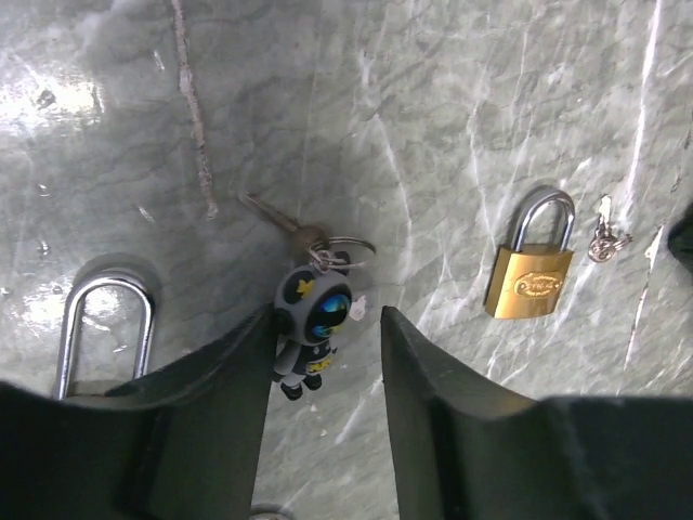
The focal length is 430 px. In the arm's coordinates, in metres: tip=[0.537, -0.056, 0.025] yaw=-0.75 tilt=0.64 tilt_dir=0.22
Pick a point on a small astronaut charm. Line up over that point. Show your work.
Small astronaut charm: at (309, 330)
Spot straight below the gripper: (328, 313)
Offset right in the image ≈ -0.010 m
Offset up in the image ≈ 0.000 m
Image right, in the arm's axes = (cos(yaw), sin(yaw)) = (cos(-0.75), sin(-0.75)) = (0.732, -0.682)
Image up, in the arm's axes = (-sin(yaw), cos(yaw)) = (0.682, 0.732)
Move = offset right × image right + offset up × image up = -0.010 × (0.732, -0.682) + 0.000 × (0.682, 0.732) = (-0.007, 0.007) m
New position = tip + move = (0.537, -0.056) + (-0.007, 0.007) = (0.530, -0.049) m
Distance to move = √((-0.007)² + 0.007²) = 0.010 m
Already lined up (within 0.02 m)? 0.010 < 0.02, so yes
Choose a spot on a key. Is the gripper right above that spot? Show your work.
Key: at (279, 219)
Spot straight below the gripper: (328, 313)
Offset right in the image ≈ -0.014 m
Offset up in the image ≈ 0.032 m
Image right, in the arm's axes = (cos(yaw), sin(yaw)) = (cos(-0.75), sin(-0.75)) = (0.732, -0.682)
Image up, in the arm's axes = (-sin(yaw), cos(yaw)) = (0.682, 0.732)
Move = offset right × image right + offset up × image up = -0.014 × (0.732, -0.682) + 0.032 × (0.682, 0.732) = (0.012, 0.033) m
New position = tip + move = (0.537, -0.056) + (0.012, 0.033) = (0.549, -0.023) m
Distance to move = √(0.012² + 0.033²) = 0.035 m
Lined up (within 0.02 m)? 0.035 ≥ 0.02, so no
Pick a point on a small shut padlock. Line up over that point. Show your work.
Small shut padlock: at (531, 271)
Spot straight below the gripper: (328, 313)
Offset right in the image ≈ 0.092 m
Offset up in the image ≈ 0.002 m
Image right, in the arm's axes = (cos(yaw), sin(yaw)) = (cos(-0.75), sin(-0.75)) = (0.732, -0.682)
Image up, in the arm's axes = (-sin(yaw), cos(yaw)) = (0.682, 0.732)
Move = offset right × image right + offset up × image up = 0.092 × (0.732, -0.682) + 0.002 × (0.682, 0.732) = (0.069, -0.061) m
New position = tip + move = (0.537, -0.056) + (0.069, -0.061) = (0.606, -0.117) m
Distance to move = √(0.069² + (-0.061)²) = 0.092 m
Already lined up (within 0.02 m)? 0.092 ≥ 0.02, so no
